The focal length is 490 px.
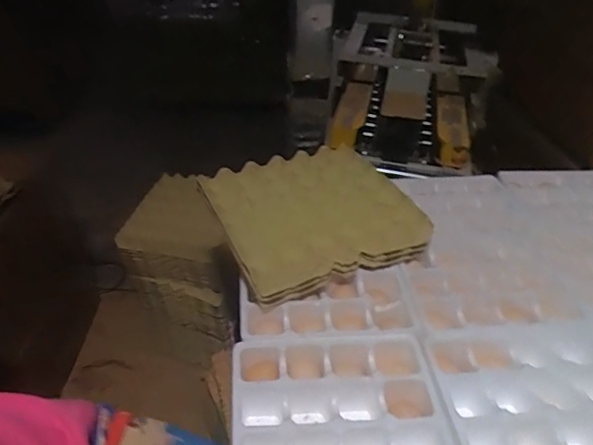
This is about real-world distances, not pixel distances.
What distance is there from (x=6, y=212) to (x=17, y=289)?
17.5 centimetres

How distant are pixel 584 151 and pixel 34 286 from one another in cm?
167.8

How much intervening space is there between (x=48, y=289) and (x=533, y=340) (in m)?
1.010

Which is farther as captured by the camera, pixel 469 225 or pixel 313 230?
pixel 469 225

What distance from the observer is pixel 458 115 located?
144.7cm

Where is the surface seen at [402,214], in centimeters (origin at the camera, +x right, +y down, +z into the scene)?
(16.0, -1.2, 75.1)

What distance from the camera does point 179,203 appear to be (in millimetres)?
1255

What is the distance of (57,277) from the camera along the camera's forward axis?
3.804 feet

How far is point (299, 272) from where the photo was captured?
0.670 meters

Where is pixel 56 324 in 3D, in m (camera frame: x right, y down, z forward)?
(-0.564, 0.240, 1.125)

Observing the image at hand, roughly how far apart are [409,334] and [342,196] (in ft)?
0.810

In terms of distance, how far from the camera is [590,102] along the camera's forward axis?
5.183 feet

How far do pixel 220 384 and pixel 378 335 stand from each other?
22.35 inches

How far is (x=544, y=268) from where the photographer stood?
0.788 meters

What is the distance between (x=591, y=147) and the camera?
5.351 ft

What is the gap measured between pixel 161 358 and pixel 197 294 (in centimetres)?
35.5

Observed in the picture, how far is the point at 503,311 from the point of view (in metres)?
0.707

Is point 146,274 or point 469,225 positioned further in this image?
point 146,274

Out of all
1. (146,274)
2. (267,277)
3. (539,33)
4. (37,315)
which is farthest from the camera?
(539,33)

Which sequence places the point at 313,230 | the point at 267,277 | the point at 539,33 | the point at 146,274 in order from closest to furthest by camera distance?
the point at 267,277 → the point at 313,230 → the point at 146,274 → the point at 539,33

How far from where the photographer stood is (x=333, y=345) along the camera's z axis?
0.638 meters

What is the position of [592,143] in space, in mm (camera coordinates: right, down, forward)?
(958, -255, 1625)

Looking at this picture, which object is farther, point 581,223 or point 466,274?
point 581,223
